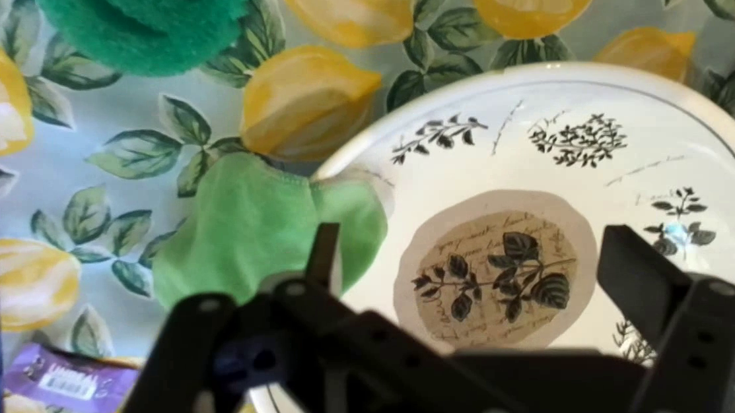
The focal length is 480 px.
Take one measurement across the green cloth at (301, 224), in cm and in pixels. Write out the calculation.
Physical size ≈ 12.1 cm
Endpoints: (177, 231), (385, 220)
Size in the image = sqrt((385 - 177)^2 + (231 - 220)^2) = 208 px
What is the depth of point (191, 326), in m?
0.100
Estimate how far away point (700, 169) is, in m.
0.303
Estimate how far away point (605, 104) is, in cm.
27.0
